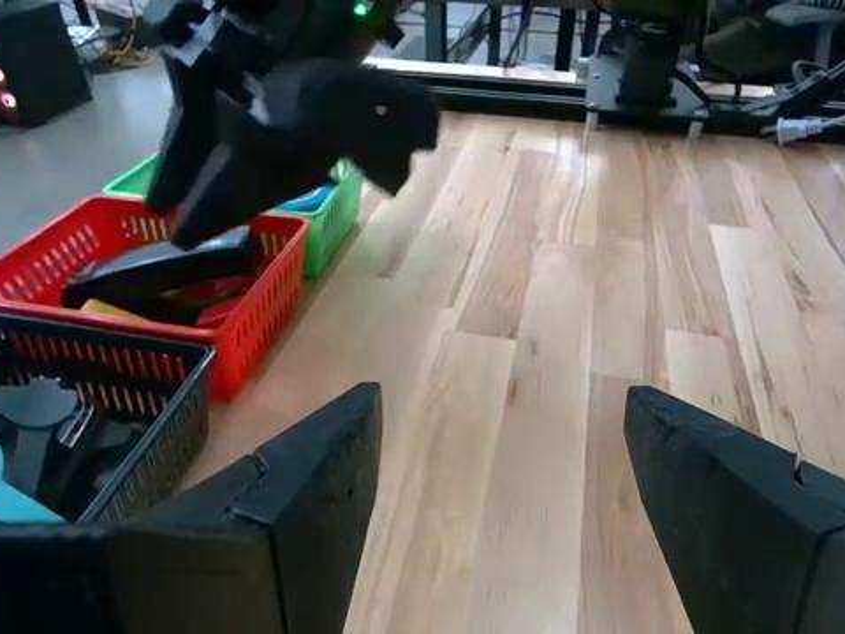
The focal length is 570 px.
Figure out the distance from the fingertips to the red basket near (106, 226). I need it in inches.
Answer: 14.2 in.
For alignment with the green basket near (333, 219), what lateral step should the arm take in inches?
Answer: 3.8 in left.
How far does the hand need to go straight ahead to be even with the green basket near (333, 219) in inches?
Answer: 11.5 in.
